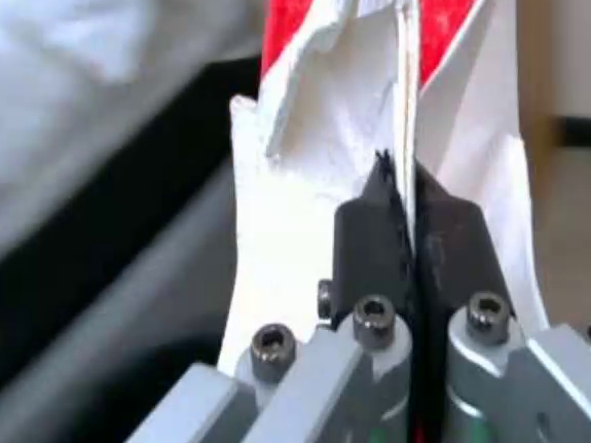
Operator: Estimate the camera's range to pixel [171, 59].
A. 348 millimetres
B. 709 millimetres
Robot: B
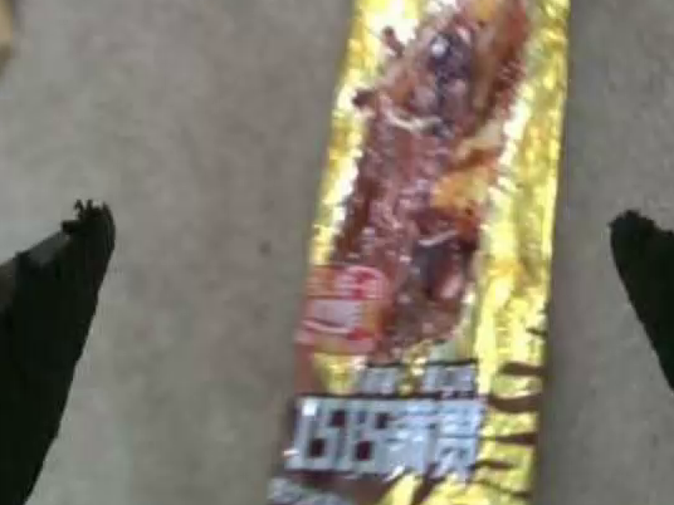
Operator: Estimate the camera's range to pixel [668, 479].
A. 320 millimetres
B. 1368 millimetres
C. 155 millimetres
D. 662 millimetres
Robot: C
